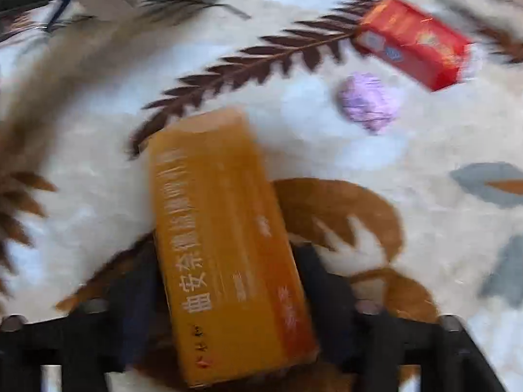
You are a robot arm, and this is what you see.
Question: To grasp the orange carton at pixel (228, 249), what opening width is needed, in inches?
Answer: around 1.9 inches

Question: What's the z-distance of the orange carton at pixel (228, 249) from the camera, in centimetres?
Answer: around 10.1 centimetres

